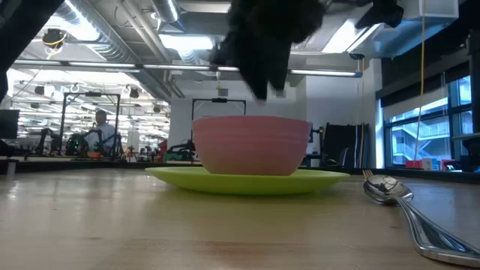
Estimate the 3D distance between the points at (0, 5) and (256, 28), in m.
0.379
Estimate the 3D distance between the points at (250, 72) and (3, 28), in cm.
35.7
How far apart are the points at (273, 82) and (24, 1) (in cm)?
36.8
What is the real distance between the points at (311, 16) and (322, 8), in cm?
2.0
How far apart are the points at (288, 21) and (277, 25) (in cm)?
1.1
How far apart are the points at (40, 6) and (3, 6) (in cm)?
4.4
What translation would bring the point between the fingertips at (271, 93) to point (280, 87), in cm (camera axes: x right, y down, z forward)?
0.7, -0.3, -1.5
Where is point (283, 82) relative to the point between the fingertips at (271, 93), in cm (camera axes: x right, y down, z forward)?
1.0, -0.9, -1.3
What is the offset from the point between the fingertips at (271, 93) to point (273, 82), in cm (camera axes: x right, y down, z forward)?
0.0, -0.8, -1.7
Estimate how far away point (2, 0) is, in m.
0.343
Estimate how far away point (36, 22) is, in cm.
36.4
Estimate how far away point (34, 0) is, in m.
0.343
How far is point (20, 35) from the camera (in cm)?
36.1
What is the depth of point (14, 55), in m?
0.373
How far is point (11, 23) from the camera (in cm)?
34.3
